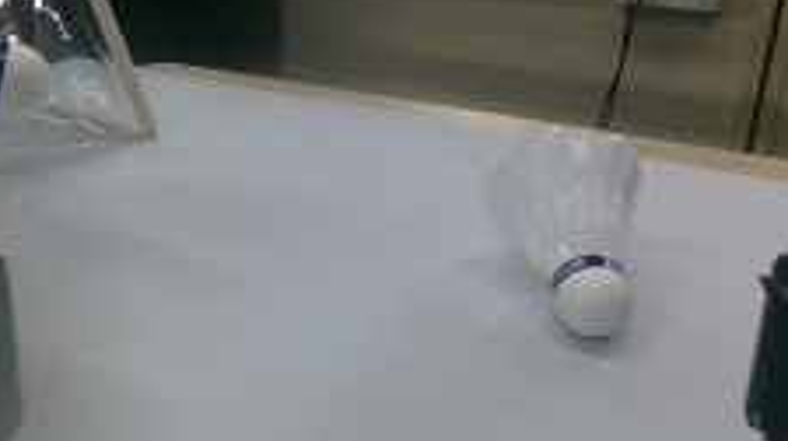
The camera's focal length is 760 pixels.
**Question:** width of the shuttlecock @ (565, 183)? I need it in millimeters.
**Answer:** roughly 47 mm

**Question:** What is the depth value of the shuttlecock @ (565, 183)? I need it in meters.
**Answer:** roughly 0.288 m

